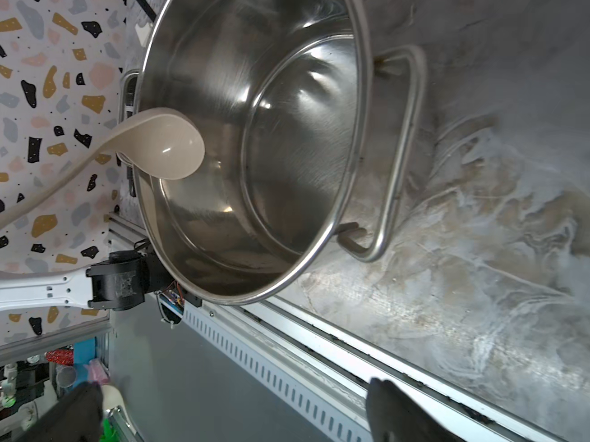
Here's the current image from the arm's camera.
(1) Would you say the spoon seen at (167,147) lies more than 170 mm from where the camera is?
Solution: Yes.
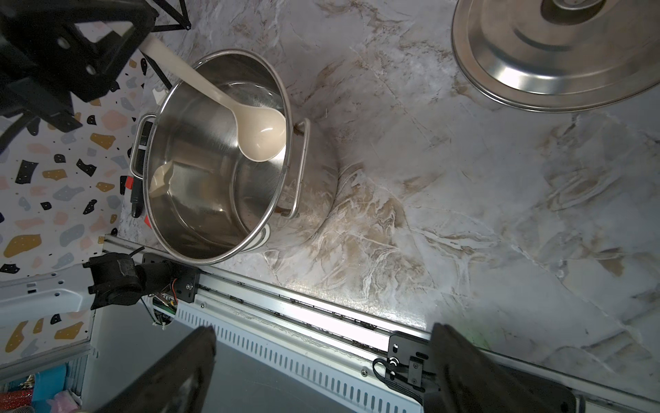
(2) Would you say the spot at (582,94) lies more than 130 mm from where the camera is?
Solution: Yes.
